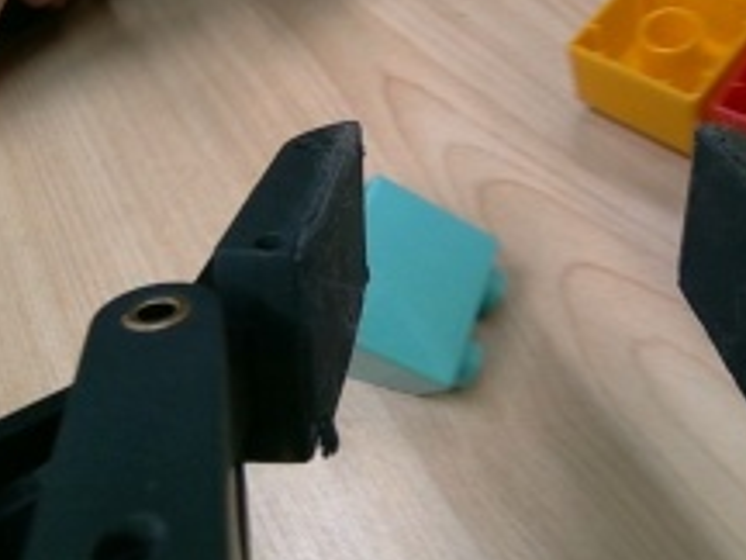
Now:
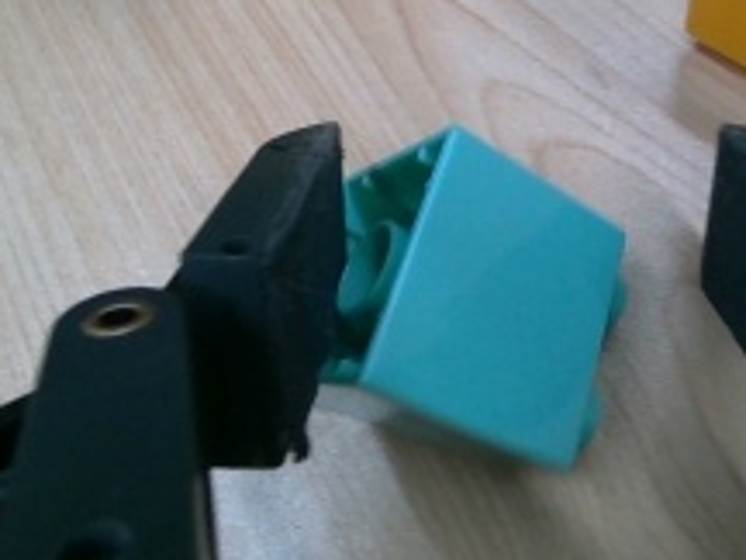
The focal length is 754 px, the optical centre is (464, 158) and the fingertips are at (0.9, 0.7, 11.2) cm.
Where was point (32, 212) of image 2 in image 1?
[145, 256]
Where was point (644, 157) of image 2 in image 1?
[553, 187]
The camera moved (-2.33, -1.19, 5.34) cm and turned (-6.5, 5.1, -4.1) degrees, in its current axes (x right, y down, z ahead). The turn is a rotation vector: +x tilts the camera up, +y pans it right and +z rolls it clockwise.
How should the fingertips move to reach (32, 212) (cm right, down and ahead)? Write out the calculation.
In image 1: (145, 256)
Lens distortion: small
Corrected for the turn = (145, 256) rotated by (6.5, -5.1, 4.1) degrees = (62, 146)
Parallax in y = 146 - 212 = -66 px
Pixels from centre = 146 - 158 = -12 px
Depth = (focal length * move down - pixels from centre * move ahead) / parallax = (754 * (-1.19) - (-12) * 5.34) / (-66) = (-897.26 - (-64.08)) / (-66) = -833.18 / (-66) = 12.6 cm
Right of the camera = (x - centre x) * depth / focal length = (32 - 464) * 12.6 / 754 = -7.2 cm
Down from the camera = (y - centre y) * depth / focal length = (212 - 158) * 12.6 / 754 = 0.9 cm
From the fingertips = (right, down, depth) - fingertips = (-7.2, 0.9, 12.6) - (0.9, 0.7, 11.2) = (-8.1, 0.2, 1.4) cm
Between the fingers? no
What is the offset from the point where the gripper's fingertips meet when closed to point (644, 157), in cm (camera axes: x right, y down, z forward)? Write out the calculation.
In image 1: (553, 187)
Lens distortion: small
Corrected for the turn = (553, 187) rotated by (6.5, -5.1, 4.1) degrees = (486, 105)
Parallax in x = 486 - 644 = -158 px
Pixels from centre = 486 - 464 = 22 px
Depth = (focal length * move right - pixels from centre * move ahead) / parallax = (754 * (-2.33) - 22 * 5.34) / (-158) = (-1756.82 - 117.48) / (-158) = -1874.3 / (-158) = 11.9 cm
Right of the camera = (x - centre x) * depth / focal length = (644 - 464) * 11.9 / 754 = 2.8 cm
Down from the camera = (y - centre y) * depth / focal length = (157 - 158) * 11.9 / 754 = 0.0 cm
From the fingertips = (right, down, depth) - fingertips = (2.8, 0.0, 11.9) - (0.9, 0.7, 11.2) = (1.9, -0.7, 0.7) cm
Between the fingers? maybe
